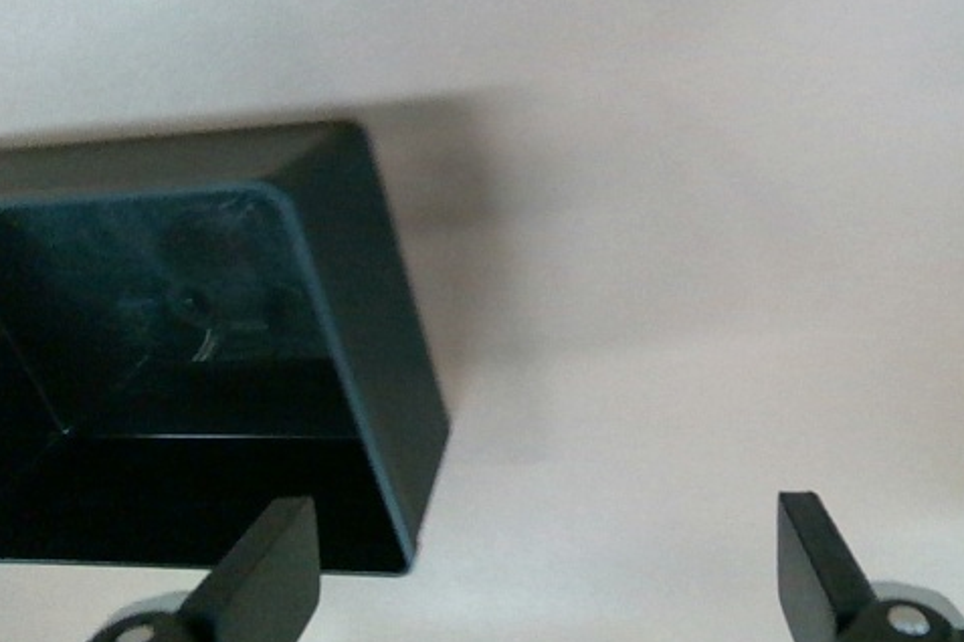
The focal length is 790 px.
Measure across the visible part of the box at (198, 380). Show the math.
Real size ≈ 23.8 cm
Opposite edges: (198, 134), (198, 568)
Size in pixels = 568 - 134 = 434 px
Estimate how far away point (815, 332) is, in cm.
45.1
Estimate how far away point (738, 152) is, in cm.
40.7
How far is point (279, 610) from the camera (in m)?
0.131
